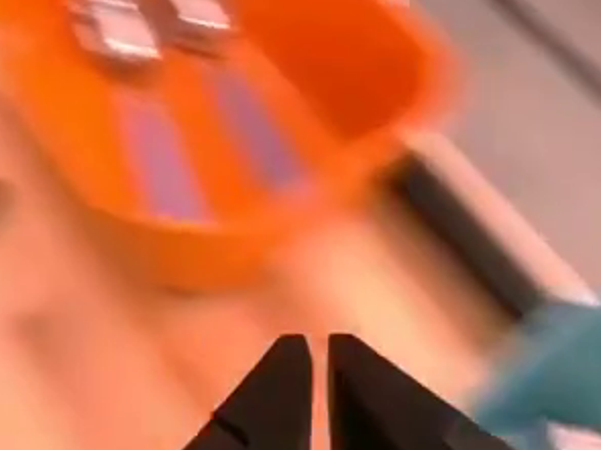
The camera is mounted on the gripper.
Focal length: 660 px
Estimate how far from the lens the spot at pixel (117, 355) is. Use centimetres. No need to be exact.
Approximately 26 cm.
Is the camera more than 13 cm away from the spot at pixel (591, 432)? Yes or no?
Yes.
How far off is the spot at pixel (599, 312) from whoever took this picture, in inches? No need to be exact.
Approximately 9 in.
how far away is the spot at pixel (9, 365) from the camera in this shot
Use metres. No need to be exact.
Approximately 0.25 m.
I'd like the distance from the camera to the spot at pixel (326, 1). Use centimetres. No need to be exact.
Approximately 30 cm.
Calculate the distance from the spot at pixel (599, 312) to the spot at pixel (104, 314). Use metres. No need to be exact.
Approximately 0.18 m.
